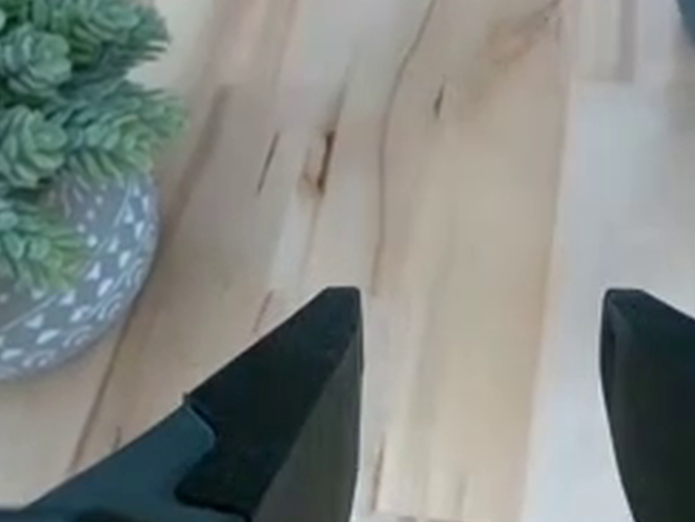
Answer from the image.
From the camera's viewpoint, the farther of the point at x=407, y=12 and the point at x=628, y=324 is the point at x=407, y=12.
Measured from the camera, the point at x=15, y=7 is 8.8in away.
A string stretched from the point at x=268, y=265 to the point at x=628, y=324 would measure 8.2in.
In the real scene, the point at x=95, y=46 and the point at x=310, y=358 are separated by 6.6in, point to point.
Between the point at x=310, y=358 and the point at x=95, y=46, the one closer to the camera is the point at x=310, y=358.
